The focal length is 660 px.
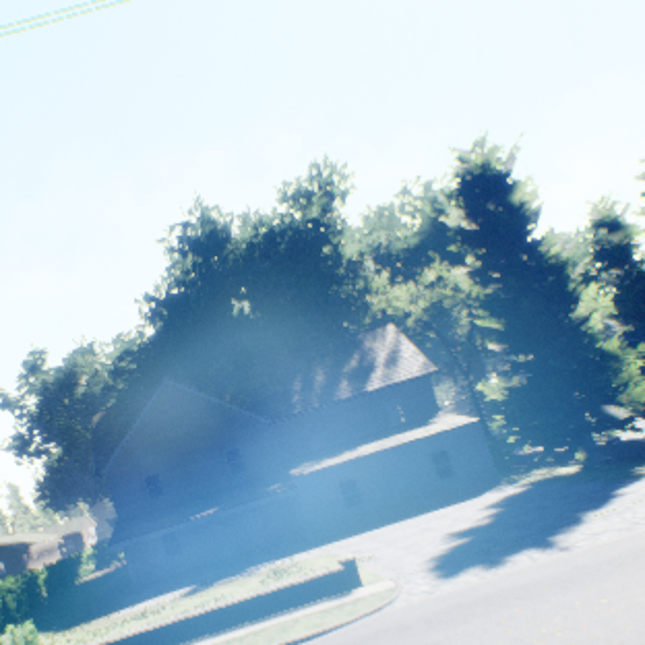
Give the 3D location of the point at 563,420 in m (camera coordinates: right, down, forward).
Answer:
(10.73, 4.72, 31.76)

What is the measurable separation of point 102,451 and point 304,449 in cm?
1235

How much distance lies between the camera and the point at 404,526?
29071mm

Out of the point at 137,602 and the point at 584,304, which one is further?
the point at 584,304

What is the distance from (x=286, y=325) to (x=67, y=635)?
27.4 meters

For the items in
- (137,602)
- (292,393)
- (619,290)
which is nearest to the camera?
(137,602)

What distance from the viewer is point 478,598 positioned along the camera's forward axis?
46.7 ft

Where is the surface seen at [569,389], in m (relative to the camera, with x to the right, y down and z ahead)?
(10.77, 3.26, 31.37)

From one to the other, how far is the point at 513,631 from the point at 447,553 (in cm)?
898

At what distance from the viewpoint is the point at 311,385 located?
41.5 metres

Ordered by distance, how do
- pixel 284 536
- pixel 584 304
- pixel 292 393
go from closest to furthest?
pixel 584 304, pixel 284 536, pixel 292 393

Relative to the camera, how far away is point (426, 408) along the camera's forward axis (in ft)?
133

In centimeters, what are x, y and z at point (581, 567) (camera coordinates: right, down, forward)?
(553, 537, 1460)

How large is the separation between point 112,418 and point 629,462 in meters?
29.0

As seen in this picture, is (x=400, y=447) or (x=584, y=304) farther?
(x=400, y=447)

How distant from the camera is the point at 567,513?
21.5 m

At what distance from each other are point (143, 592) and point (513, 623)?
2500cm

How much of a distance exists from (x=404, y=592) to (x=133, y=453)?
24.6m

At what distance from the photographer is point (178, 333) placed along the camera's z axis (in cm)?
5860

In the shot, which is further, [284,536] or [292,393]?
[292,393]

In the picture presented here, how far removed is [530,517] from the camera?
22.5 metres

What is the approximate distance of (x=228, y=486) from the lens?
3742 cm

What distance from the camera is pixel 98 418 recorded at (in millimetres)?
41665
